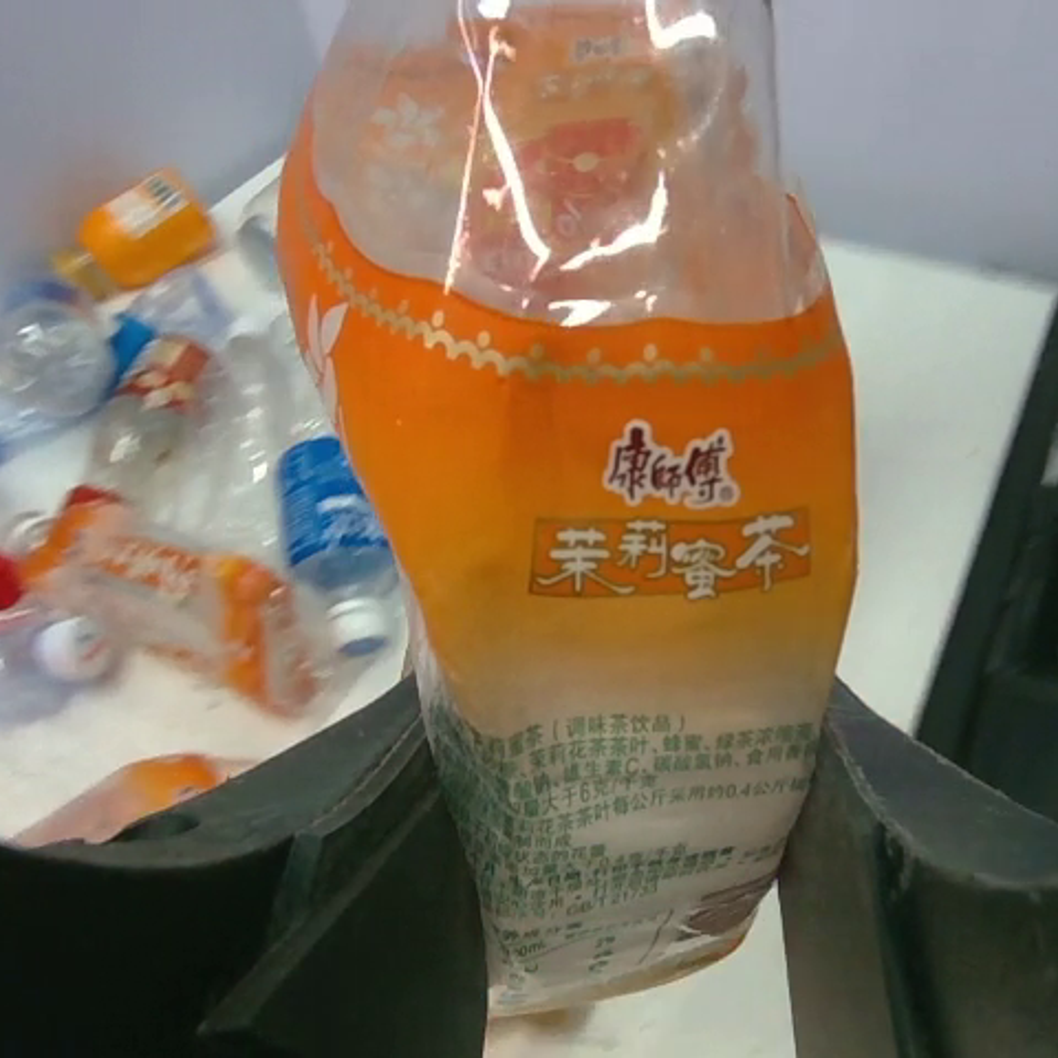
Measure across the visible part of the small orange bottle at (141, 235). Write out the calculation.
Real size ≈ 11.5 cm
Endpoints: (69, 281), (198, 201)
Size in the image = √((198 - 69)² + (281 - 201)²) = 152 px
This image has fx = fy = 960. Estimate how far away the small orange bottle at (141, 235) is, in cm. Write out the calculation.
Distance from the camera = focal length × real size / size in the image = 960 × 11.5 / 152 = 72.6 cm
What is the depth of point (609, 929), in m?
0.11
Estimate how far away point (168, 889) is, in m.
0.05
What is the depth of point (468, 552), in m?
0.07
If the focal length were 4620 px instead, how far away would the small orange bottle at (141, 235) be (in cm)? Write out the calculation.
Distance from the camera = focal length × real size / size in the image = 4620 × 11.5 / 152 = 349.5 cm
